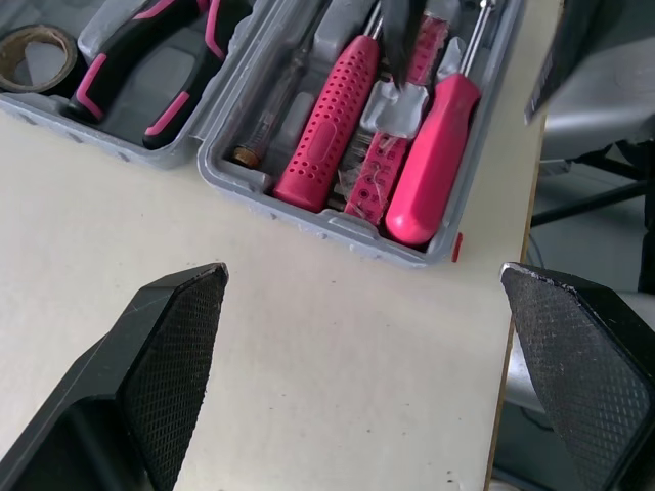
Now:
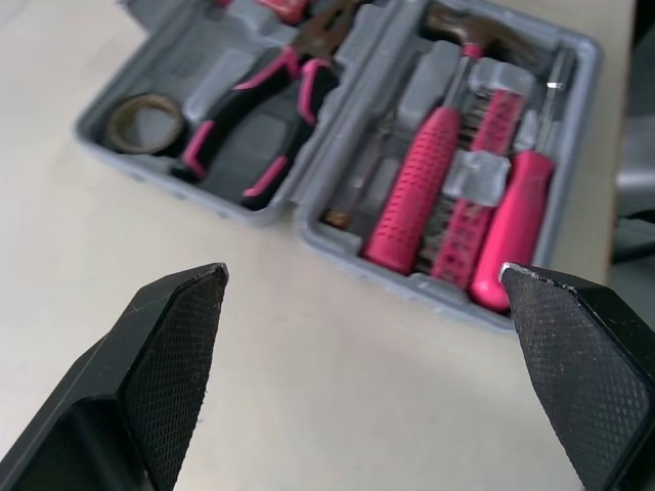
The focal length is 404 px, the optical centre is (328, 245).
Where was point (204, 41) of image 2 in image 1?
out of view
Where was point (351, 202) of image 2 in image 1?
[261, 138]
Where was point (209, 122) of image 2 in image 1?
[101, 55]
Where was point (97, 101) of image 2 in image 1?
out of view
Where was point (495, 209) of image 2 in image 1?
[413, 141]
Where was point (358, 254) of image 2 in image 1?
[265, 192]
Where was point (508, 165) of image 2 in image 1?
[426, 95]
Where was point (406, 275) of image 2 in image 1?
[317, 212]
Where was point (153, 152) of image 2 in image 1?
[41, 91]
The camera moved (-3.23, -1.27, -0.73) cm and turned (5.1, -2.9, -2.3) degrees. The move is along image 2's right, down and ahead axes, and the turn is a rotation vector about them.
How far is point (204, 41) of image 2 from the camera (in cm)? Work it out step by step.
Same point in image 1: out of view, so can't triangulate
Depth by eye ≈ 25.2 cm
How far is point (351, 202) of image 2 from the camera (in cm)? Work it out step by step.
Same point in image 1: (261, 138)
Lens distortion: small
Corrected for the turn = (261, 138) rotated by (-5.1, 2.9, 2.3) degrees = (286, 174)
Parallax in x = 286 − 351 = -65 px
Pixels from centre = 286 − 328 = -42 px
Depth = (focal length × move right − pixels from centre × move ahead) / parallax = (404 × (-3.23) − (-42) × (-0.73)) / (-65) = (-1304.92 − 30.66) / (-65) = -1335.58 / (-65) = 20.5 cm
